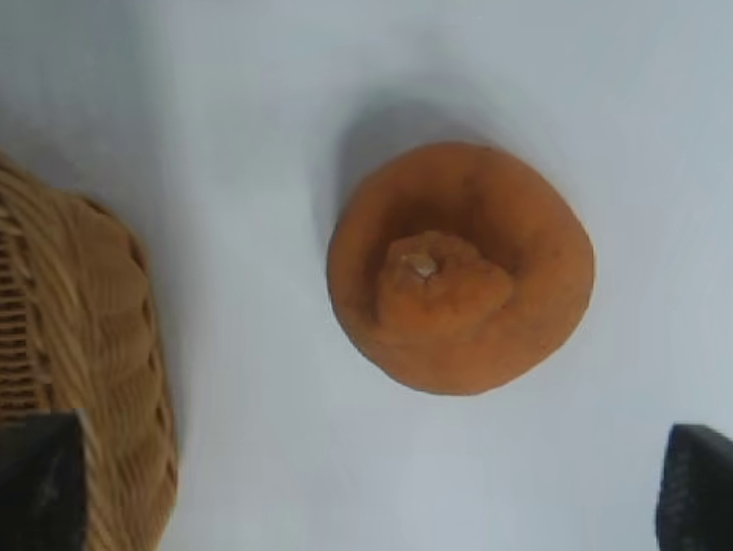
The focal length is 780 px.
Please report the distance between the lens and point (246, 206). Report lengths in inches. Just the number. 11.7
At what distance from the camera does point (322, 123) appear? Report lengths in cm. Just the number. 28.6
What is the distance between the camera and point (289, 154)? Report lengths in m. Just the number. 0.290
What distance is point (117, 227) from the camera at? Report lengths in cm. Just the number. 29.7
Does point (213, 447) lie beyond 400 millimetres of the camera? no
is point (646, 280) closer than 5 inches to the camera no
